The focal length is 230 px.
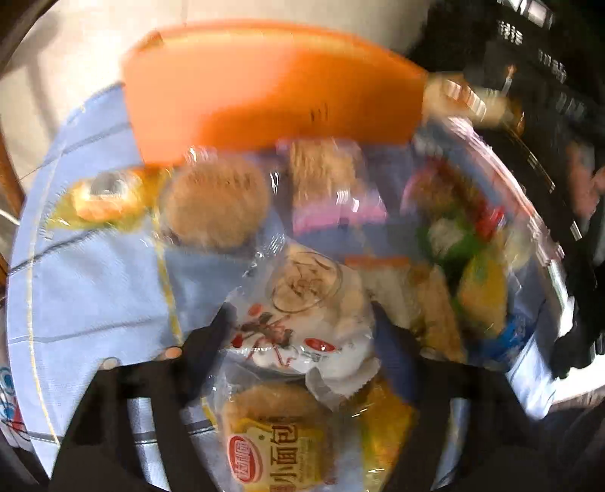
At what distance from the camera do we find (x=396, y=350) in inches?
2.92

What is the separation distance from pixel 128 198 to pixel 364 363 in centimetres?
19.8

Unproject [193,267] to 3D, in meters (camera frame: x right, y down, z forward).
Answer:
(-0.073, 0.010, 0.148)

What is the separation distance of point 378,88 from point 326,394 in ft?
0.621

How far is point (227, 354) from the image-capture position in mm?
82

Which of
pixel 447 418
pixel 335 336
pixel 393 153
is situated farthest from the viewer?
pixel 393 153

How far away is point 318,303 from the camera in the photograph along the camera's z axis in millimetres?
96

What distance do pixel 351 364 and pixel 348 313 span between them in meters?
0.021

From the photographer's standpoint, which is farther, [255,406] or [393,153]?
[393,153]

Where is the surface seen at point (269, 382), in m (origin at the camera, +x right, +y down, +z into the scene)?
(-0.012, 0.050, 0.079)

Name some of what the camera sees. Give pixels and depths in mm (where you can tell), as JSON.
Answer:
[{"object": "orange box", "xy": [272, 95]}, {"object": "bread packet", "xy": [280, 435], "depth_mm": 66}]

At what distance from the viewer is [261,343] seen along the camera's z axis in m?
0.082

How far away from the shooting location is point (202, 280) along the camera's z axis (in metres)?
0.146

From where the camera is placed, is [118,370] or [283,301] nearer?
[118,370]

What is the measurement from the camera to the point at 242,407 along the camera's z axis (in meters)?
0.072

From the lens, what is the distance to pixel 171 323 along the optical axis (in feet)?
0.421

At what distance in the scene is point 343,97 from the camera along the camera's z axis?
0.446 ft

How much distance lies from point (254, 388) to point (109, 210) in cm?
17.6
